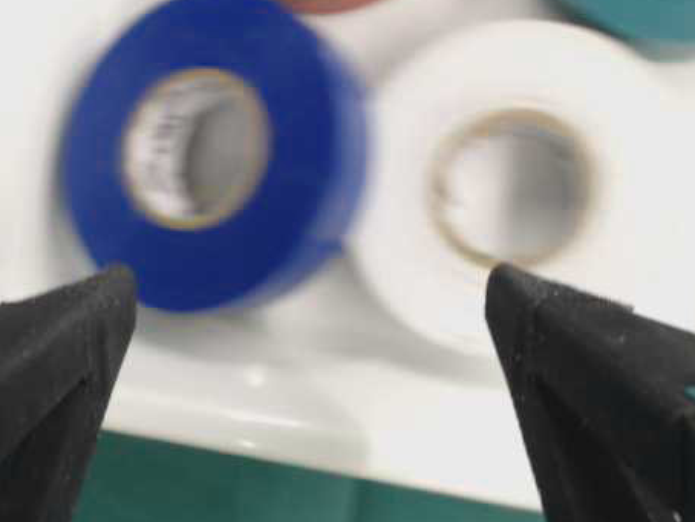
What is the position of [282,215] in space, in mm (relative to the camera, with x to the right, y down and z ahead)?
(-14, -10, 209)

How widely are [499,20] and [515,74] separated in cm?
2.4

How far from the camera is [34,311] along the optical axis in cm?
13.2

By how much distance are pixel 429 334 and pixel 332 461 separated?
0.125 feet

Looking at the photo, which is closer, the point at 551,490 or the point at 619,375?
the point at 619,375

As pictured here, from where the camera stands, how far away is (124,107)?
0.23m

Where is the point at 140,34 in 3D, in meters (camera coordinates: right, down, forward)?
(-0.049, -0.054, 0.227)

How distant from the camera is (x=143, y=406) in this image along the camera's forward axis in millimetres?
213

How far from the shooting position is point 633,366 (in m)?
0.11

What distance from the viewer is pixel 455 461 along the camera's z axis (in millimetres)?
200

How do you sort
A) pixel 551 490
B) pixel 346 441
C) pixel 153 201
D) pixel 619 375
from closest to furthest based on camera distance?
pixel 619 375, pixel 551 490, pixel 346 441, pixel 153 201

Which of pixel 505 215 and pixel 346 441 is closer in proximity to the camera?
pixel 346 441

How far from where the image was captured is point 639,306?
0.743ft

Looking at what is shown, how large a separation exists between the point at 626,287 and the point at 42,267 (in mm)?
143

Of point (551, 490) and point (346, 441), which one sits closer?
point (551, 490)

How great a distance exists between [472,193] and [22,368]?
14.1cm

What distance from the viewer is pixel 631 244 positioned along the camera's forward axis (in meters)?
0.22

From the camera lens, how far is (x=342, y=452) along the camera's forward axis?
0.20m

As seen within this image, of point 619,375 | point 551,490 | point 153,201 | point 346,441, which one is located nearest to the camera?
point 619,375

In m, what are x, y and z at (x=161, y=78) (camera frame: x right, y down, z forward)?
(-0.043, -0.043, 0.225)

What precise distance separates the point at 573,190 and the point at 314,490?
94mm

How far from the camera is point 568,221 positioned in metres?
0.23
